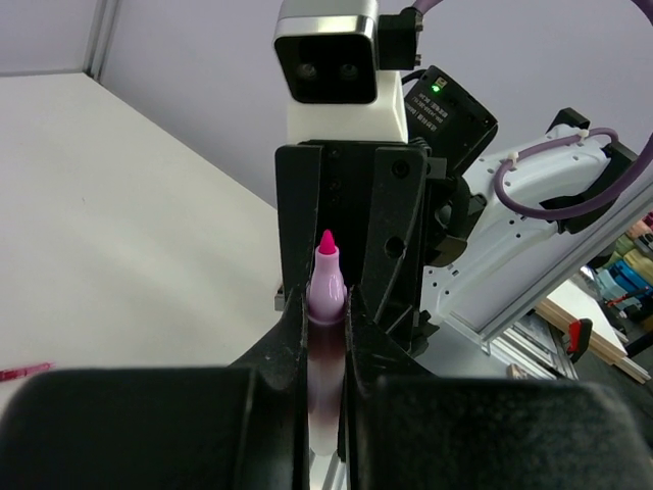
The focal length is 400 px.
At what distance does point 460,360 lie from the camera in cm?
76.9

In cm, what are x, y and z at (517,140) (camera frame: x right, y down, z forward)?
(32.7, -18.7, 69.9)

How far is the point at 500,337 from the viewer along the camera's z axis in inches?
36.11

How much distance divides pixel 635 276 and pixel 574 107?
4812 mm

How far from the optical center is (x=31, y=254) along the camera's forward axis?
45.3cm

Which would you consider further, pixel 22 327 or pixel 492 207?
pixel 22 327

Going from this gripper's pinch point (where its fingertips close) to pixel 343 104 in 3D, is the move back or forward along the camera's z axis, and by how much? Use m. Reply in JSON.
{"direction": "forward", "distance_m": 0.037}

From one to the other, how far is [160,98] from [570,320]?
1.132m

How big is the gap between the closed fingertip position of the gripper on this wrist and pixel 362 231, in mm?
51

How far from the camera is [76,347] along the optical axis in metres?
0.406

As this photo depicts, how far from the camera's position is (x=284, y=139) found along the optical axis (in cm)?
81.0

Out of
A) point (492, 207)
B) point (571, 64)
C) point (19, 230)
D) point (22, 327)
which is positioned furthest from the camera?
point (571, 64)

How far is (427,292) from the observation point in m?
0.509

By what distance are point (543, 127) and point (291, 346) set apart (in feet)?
2.407

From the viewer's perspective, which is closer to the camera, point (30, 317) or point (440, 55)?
point (30, 317)

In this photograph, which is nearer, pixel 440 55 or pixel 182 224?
pixel 182 224

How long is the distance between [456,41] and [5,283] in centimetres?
71.3

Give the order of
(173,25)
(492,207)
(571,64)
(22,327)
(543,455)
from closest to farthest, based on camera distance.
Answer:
(543,455) → (492,207) → (22,327) → (571,64) → (173,25)

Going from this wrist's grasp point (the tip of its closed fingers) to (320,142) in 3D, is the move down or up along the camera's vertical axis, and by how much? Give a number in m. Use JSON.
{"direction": "up", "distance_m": 0.067}

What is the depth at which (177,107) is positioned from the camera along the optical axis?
83.8cm

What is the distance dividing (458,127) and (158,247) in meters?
0.464

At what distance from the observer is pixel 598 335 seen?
1.038 metres

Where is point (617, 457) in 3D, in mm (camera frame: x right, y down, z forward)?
(22, 16, 30)

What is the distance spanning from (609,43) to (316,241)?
2.237ft

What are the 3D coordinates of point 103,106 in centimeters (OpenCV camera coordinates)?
(-43.2, -26.4, 74.7)

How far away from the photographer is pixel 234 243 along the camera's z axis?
661mm

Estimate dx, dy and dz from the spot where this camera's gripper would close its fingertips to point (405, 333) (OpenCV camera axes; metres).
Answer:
(0.038, 0.024, 0.048)
